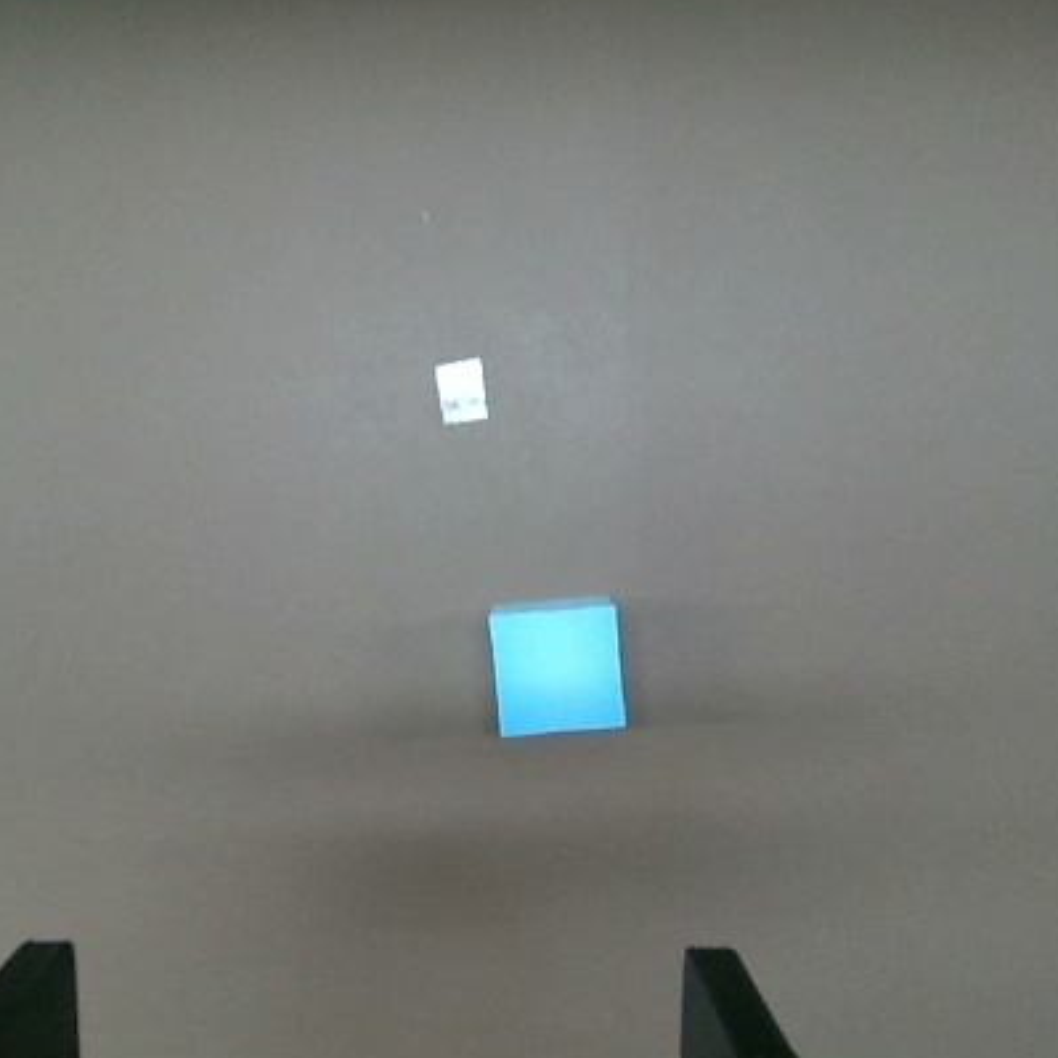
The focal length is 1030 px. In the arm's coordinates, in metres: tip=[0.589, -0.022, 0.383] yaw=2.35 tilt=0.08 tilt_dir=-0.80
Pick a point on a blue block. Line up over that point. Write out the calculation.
Blue block: at (555, 648)
Spot straight below the gripper: (488, 633)
Gap right in the picture ≈ 0.035 m
Gap up in the picture ≈ -0.005 m
Picture right, in the arm's axes = (cos(yaw), sin(yaw)) = (cos(2.35), sin(2.35)) = (-0.703, 0.711)
Picture up, in the arm's axes = (-sin(yaw), cos(yaw)) = (-0.711, -0.703)
Move = gap right × picture right + gap up × picture up = 0.035 × (-0.703, 0.711) + (-0.005) × (-0.711, -0.703) = (-0.021, 0.028) m
New position = tip + move = (0.589, -0.022) + (-0.021, 0.028) = (0.568, 0.006) m
Length of the move = √((-0.021)² + 0.028²) = 0.035 m
Lined up before moving (within 0.02 m)? 0.035 ≥ 0.02, so no
